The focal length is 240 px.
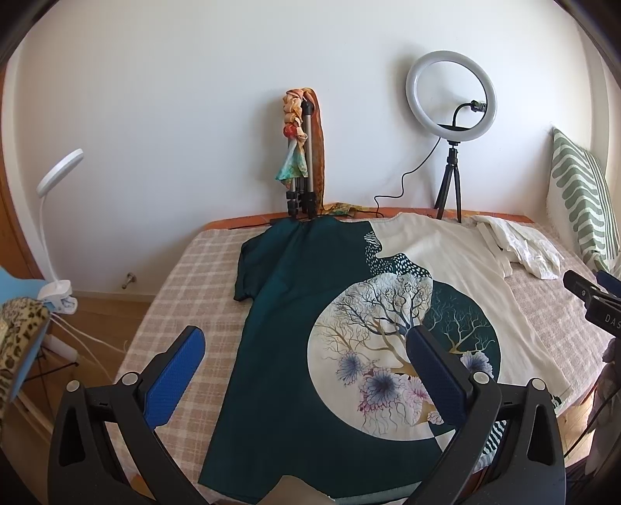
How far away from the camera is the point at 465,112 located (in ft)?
1.55

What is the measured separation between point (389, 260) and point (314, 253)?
145 mm

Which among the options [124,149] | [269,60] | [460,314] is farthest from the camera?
[124,149]

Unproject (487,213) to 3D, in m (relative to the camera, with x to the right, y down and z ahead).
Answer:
(0.633, -0.154, 0.645)

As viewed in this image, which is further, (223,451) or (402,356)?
(402,356)

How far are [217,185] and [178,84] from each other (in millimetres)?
330

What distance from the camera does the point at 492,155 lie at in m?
0.54

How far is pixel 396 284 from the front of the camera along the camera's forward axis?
0.38m

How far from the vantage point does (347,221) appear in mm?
581

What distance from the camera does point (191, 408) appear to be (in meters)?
0.22

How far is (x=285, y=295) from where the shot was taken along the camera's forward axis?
37.6 cm

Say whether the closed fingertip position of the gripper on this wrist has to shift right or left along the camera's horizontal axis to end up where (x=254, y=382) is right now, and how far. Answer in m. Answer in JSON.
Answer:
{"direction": "left", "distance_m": 0.062}

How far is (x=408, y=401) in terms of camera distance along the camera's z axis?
0.21m

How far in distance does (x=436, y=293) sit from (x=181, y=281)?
0.47 meters

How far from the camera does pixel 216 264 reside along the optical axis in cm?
47.4

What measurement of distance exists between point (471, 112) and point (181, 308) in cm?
86.6

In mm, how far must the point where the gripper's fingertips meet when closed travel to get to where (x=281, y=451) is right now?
169

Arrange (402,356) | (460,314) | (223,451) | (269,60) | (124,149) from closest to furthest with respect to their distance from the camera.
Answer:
(223,451), (402,356), (460,314), (269,60), (124,149)

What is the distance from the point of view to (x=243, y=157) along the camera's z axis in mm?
583

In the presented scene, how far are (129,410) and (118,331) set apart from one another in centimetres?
104.5

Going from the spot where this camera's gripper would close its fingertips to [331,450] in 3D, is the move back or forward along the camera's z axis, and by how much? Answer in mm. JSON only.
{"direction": "forward", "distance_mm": 48}

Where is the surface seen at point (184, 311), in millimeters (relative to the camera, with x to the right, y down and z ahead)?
(-208, 93, 365)

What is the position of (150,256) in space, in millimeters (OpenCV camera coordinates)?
(-582, -2, 761)

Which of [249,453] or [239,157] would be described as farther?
[239,157]

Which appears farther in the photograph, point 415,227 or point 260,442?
point 415,227

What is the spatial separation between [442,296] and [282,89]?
57.3cm

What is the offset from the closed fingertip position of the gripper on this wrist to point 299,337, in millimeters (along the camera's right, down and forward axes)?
(-8, 71, 176)
